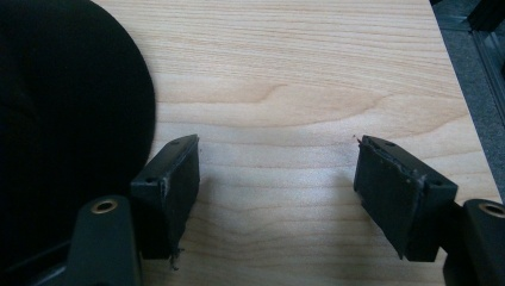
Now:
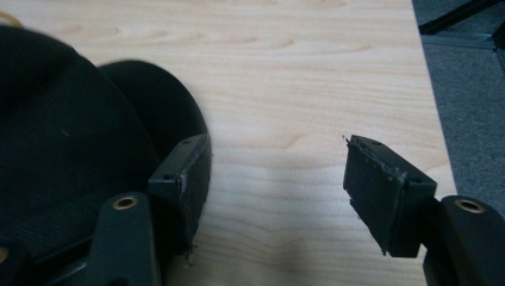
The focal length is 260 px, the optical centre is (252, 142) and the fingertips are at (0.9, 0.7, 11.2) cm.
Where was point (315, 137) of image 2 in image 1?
[297, 88]
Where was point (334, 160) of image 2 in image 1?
[323, 113]
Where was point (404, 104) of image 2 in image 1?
[407, 47]
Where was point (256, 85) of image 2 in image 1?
[220, 28]
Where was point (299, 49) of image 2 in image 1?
out of view
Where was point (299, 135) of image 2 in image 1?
[276, 85]
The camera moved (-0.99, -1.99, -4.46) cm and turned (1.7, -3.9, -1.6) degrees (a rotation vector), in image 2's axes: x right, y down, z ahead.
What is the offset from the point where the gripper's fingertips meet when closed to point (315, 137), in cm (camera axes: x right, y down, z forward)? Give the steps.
Same point in image 1: (297, 88)
Lens distortion: small
Corrected for the turn = (297, 88) rotated by (-1.7, 3.9, 1.6) degrees = (317, 97)
Disparity in y = 97 - 137 = -40 px
Pixels from centre = 97 - 142 = -45 px
Depth = (focal length · move down - pixels from centre · move ahead) / disparity = (260 · (-1.99) - (-45) · (-4.46)) / (-40) = (-517.4 - 200.7) / (-40) = -718.1 / (-40) = 18.0 cm
Right of the camera = (x - centre x) · depth / focal length = (315 - 252) · 18.0 / 260 = 4.4 cm
Down from the camera = (y - centre y) · depth / focal length = (137 - 142) · 18.0 / 260 = -0.3 cm
Offset = (right, down, depth) - fingertips = (4.4, -0.3, 18.0) - (0.9, 0.7, 11.2) = (3.5, -1.0, 6.8) cm
Between the fingers? no
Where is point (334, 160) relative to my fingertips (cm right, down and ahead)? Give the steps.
Same point in image 1: (323, 113)
Lens distortion: small
Corrected for the turn = (323, 113) rotated by (-1.7, 3.9, 1.6) degrees = (343, 123)
Disparity in y = 123 - 160 = -37 px
Pixels from centre = 123 - 142 = -19 px
Depth = (focal length · move down - pixels from centre · move ahead) / disparity = (260 · (-1.99) - (-19) · (-4.46)) / (-37) = (-517.4 - 84.74) / (-37) = -602.14 / (-37) = 16.3 cm
Right of the camera = (x - centre x) · depth / focal length = (334 - 252) · 16.3 / 260 = 5.1 cm
Down from the camera = (y - centre y) · depth / focal length = (160 - 142) · 16.3 / 260 = 1.1 cm
Offset = (right, down, depth) - fingertips = (5.1, 1.1, 16.3) - (0.9, 0.7, 11.2) = (4.2, 0.4, 5.1) cm
Between the fingers? no
